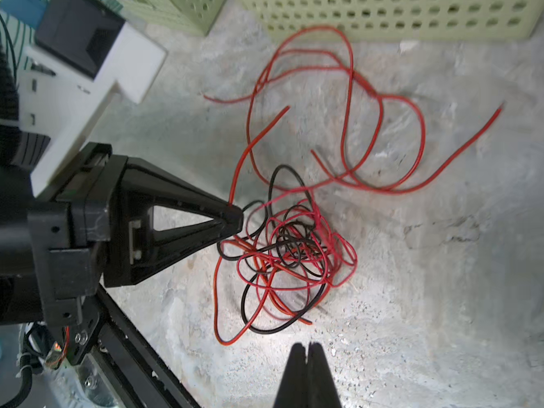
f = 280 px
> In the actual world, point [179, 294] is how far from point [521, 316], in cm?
31.9
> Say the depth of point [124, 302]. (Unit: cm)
36.4
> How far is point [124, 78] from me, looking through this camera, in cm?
14.4
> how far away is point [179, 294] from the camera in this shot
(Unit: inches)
12.9
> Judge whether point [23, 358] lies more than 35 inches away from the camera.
No
